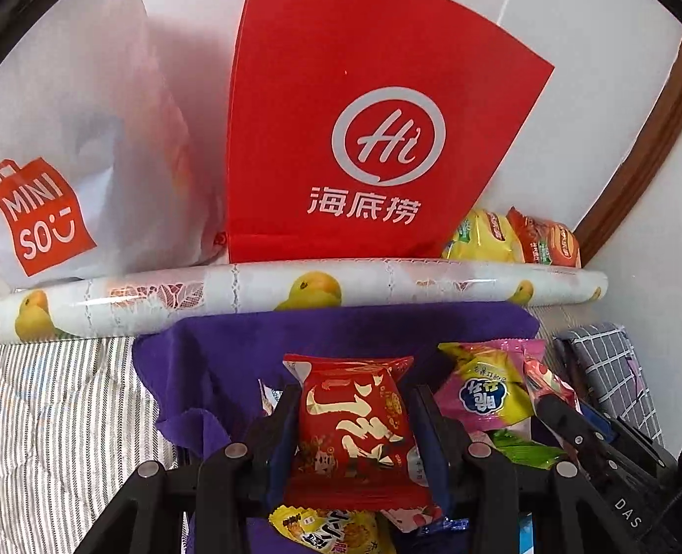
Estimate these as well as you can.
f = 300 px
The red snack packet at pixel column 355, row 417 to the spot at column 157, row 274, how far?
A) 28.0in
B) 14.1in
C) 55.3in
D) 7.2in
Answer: D
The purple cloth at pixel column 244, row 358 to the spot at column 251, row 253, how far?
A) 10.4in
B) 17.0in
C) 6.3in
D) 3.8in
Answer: D
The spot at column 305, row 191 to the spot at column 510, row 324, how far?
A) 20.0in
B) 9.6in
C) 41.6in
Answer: B
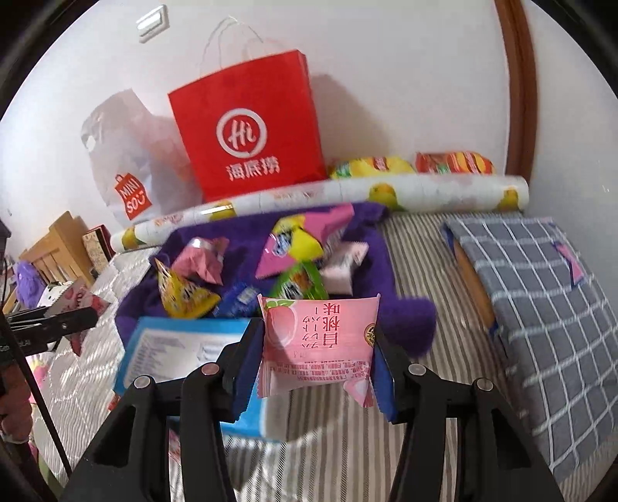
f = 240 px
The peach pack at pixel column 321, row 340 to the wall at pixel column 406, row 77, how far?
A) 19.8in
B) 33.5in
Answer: A
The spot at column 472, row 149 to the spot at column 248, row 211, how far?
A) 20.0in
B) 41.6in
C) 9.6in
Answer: A
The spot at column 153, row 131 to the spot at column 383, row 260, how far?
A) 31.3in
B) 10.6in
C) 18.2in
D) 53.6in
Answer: C
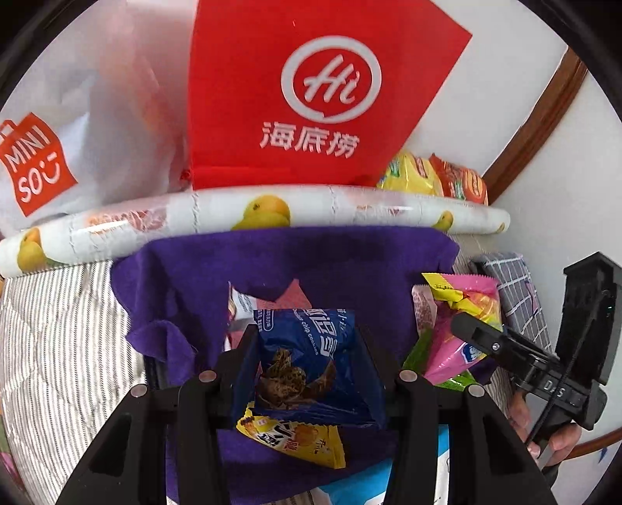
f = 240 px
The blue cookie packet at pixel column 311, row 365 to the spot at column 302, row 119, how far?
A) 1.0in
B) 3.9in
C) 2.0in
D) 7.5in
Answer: D
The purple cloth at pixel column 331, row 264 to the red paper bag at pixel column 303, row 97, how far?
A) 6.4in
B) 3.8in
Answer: A
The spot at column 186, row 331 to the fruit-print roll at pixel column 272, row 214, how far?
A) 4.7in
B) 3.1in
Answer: A
